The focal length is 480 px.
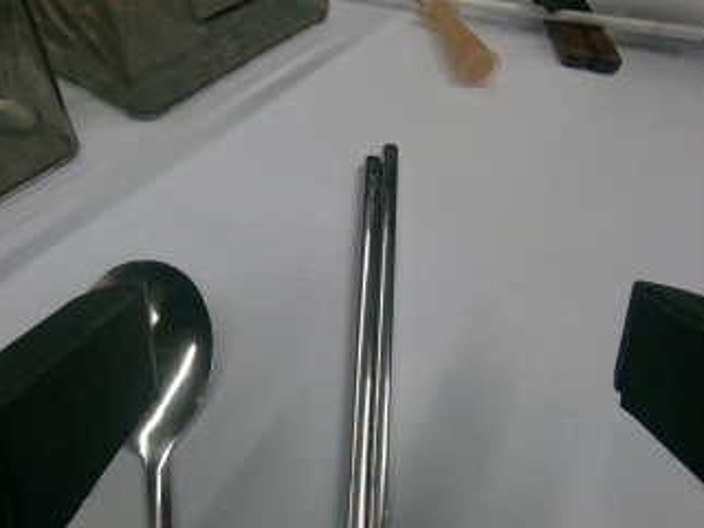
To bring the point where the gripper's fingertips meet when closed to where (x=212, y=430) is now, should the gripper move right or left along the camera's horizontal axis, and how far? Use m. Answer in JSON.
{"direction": "left", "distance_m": 0.045}

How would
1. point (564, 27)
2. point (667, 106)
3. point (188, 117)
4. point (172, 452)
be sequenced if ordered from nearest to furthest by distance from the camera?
point (172, 452) < point (188, 117) < point (667, 106) < point (564, 27)

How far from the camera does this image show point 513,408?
0.478 feet

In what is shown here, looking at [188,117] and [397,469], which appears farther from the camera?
[188,117]

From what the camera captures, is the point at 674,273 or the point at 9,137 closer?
the point at 9,137

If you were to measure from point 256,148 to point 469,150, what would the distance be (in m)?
0.099

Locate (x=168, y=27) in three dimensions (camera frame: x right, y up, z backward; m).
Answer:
(-0.075, 0.096, -0.191)

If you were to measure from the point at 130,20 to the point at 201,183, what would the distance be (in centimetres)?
6.5

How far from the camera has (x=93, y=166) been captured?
7.38 inches

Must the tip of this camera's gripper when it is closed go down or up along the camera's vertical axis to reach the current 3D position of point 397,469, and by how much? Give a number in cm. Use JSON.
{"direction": "down", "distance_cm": 4.8}

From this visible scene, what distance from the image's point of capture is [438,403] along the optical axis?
14.3 centimetres

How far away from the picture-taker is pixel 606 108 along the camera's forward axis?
0.267 m

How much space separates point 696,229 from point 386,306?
0.492ft

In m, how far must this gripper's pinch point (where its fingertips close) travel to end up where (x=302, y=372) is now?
0.045

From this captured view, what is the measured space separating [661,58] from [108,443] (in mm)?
382

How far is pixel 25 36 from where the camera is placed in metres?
0.150

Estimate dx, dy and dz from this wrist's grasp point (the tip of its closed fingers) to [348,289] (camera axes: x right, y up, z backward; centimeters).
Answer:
(-0.8, -0.1, -5.2)

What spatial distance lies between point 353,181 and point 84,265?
0.348 ft

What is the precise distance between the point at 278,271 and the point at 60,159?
0.330 ft

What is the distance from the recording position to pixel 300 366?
0.476 ft

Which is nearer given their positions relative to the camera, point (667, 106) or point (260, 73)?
point (260, 73)

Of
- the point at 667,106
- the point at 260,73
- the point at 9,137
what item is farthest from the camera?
the point at 667,106

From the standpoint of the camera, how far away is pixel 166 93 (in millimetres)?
208

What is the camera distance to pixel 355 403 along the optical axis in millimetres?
139

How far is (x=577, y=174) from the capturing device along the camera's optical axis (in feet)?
0.736

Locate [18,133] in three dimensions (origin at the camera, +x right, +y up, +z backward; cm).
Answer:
(-11.7, 4.6, -16.3)

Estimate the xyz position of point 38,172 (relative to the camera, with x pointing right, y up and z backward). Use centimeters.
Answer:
(-11.9, 3.5, -17.8)
